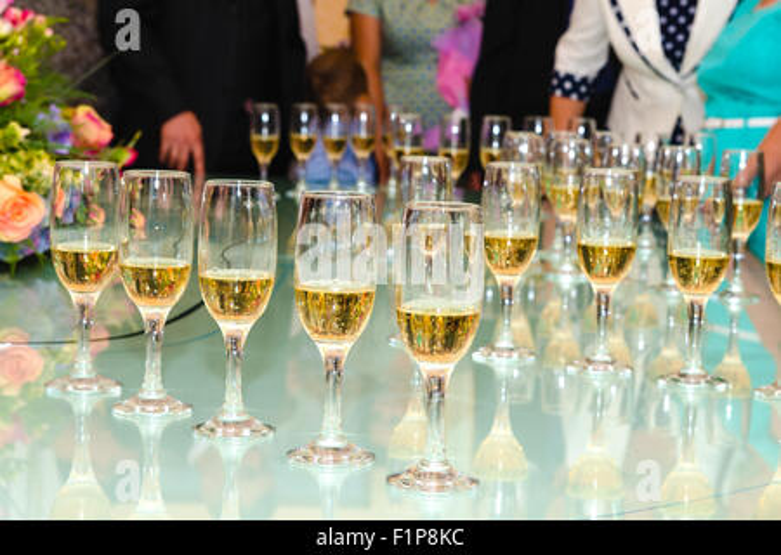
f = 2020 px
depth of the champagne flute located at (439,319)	137 centimeters
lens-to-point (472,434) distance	152 centimeters
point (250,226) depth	148 centimeters
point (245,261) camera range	147 centimeters
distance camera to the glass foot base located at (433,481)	137 centimeters
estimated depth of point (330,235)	141 centimeters
